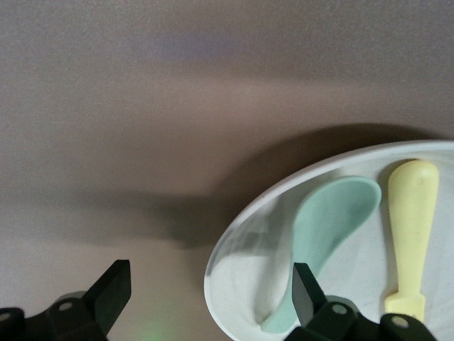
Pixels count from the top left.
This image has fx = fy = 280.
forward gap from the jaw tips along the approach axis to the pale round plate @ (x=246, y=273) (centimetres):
1.4
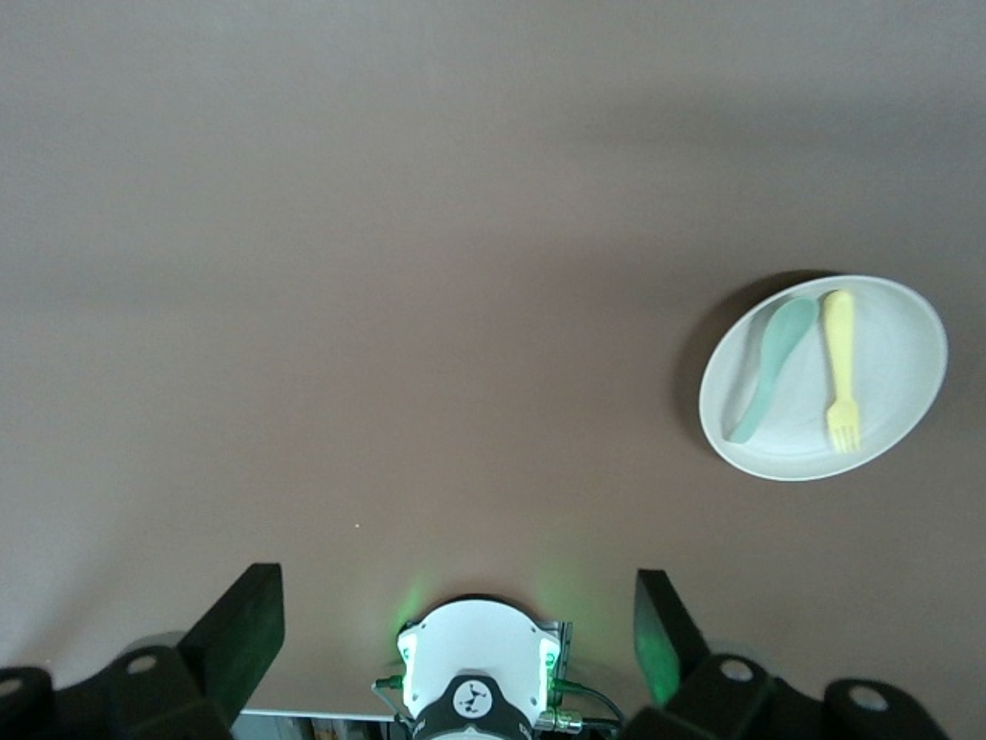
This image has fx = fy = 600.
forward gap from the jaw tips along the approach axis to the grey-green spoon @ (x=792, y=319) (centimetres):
32.6
